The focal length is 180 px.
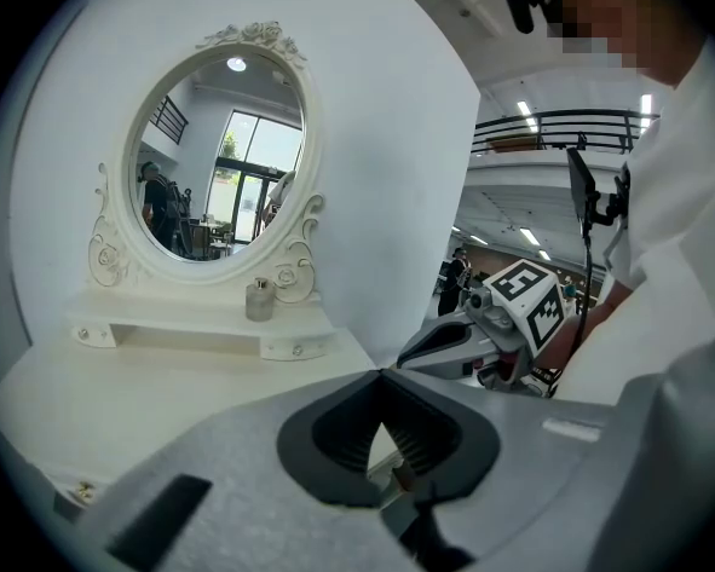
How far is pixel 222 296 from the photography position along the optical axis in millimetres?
428

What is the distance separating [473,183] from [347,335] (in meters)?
2.96

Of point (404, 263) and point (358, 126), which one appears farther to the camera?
point (404, 263)

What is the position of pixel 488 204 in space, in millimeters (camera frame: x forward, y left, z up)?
(2742, -2396, 1520)

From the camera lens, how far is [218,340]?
1.242 ft

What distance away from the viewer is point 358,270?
2.007 ft

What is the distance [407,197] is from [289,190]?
1.290ft

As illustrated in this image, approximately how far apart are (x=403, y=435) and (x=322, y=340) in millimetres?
411

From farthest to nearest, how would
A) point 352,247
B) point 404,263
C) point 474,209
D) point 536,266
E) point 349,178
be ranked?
point 474,209 > point 404,263 > point 352,247 > point 349,178 > point 536,266

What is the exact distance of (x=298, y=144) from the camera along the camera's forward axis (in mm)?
406

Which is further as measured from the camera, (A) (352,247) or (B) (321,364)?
(A) (352,247)

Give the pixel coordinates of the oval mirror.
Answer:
[212, 159]

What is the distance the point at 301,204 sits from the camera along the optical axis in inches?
17.22

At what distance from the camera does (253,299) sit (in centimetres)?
40.3

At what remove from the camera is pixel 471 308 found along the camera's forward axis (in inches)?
8.11

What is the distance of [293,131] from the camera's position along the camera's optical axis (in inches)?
15.32

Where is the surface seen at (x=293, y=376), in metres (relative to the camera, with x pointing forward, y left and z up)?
(0.402, 0.155, -0.216)

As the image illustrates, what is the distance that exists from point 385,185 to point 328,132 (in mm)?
236
